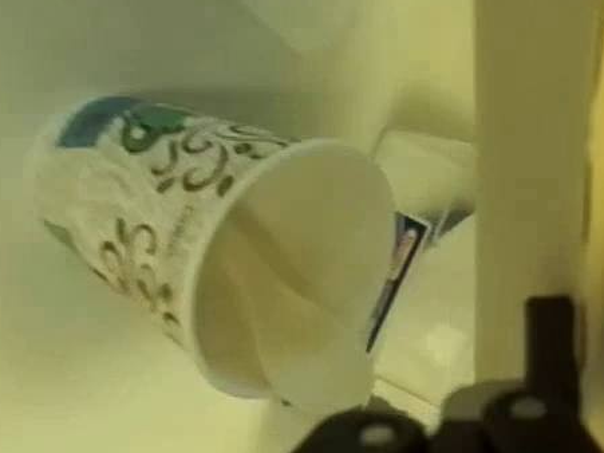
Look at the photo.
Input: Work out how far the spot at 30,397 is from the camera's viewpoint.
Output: Approx. 41.2 cm.
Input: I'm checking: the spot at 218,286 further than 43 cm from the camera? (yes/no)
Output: No.
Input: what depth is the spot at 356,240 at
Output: Approx. 35.3 cm.
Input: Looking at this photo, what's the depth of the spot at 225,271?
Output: Approx. 33.2 cm.
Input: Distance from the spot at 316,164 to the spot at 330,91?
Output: Approx. 14.6 cm.
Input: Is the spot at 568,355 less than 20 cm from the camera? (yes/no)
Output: Yes.
